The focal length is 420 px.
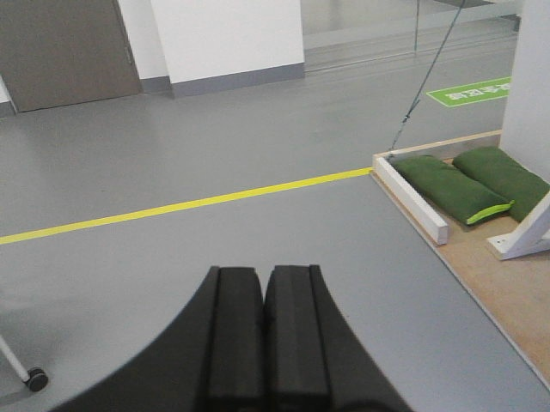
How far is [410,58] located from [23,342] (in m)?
2.929

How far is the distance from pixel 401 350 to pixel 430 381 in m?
0.100

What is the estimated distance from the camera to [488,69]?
2.760 meters

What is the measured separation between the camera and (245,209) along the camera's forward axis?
5.686 ft

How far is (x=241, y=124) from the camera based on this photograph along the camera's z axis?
2495 mm

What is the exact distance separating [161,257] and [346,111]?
1442 mm

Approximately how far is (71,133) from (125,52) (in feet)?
2.486

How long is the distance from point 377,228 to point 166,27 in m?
2.041

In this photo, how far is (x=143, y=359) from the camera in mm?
93

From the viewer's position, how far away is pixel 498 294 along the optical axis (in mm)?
1195

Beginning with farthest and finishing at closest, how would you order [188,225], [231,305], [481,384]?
[188,225] → [481,384] → [231,305]

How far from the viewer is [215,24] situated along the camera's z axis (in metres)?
2.834

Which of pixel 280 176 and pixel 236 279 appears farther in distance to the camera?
pixel 280 176

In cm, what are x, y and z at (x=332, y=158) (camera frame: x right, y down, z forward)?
(31.6, -13.8, 201.1)

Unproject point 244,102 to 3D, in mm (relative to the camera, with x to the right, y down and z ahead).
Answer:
(-139, -561, 2802)

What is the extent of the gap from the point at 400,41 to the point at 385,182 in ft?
6.287

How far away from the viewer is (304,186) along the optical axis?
1.827 meters

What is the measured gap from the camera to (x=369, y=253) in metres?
1.422

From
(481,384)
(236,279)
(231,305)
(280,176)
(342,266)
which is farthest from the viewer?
(280,176)

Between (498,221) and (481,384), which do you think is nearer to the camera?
(481,384)

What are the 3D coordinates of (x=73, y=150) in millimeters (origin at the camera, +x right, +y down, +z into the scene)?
(-1112, -213, 2475)

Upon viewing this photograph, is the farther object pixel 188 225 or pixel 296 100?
pixel 296 100

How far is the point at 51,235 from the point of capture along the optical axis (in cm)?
175.0
